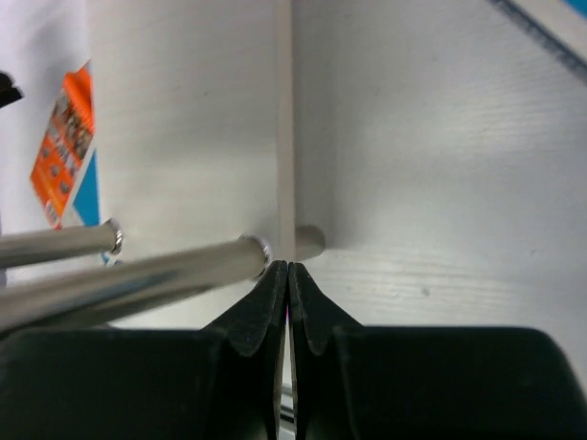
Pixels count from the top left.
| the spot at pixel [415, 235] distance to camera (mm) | 237 |
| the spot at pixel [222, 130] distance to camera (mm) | 233 |
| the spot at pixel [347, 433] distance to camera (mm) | 36 |
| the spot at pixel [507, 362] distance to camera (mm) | 32 |
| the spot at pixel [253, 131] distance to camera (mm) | 220 |
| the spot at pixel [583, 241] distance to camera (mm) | 189 |
